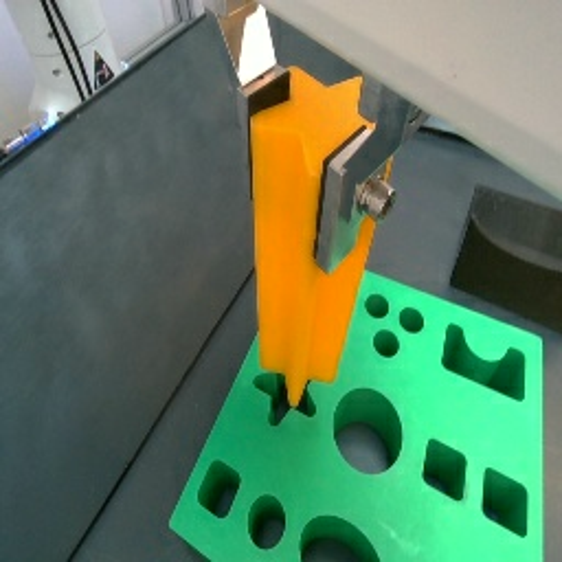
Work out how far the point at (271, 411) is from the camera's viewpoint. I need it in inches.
11.3
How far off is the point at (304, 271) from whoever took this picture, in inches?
6.1
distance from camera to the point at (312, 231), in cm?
13.8
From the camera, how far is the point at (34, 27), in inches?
17.2
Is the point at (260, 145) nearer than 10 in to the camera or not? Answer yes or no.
yes
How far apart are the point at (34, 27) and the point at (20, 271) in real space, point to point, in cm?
30.2
